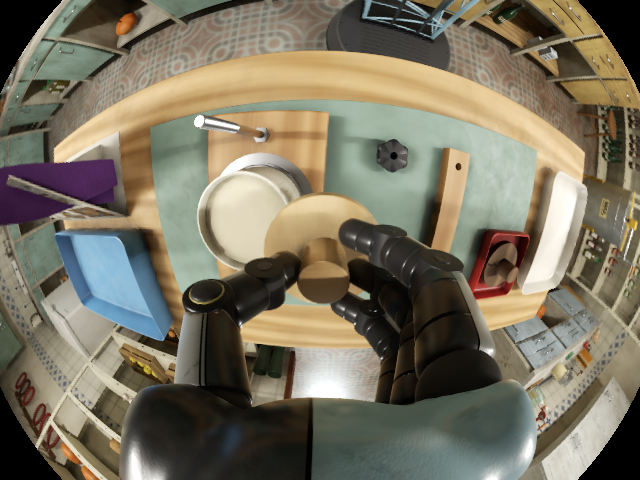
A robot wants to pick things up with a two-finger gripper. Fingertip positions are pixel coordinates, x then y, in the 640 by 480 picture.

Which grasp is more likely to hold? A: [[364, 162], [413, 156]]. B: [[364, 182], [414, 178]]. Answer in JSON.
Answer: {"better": "A", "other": "misses"}

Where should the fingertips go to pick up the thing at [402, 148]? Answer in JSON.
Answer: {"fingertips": [[388, 178], [389, 132]]}

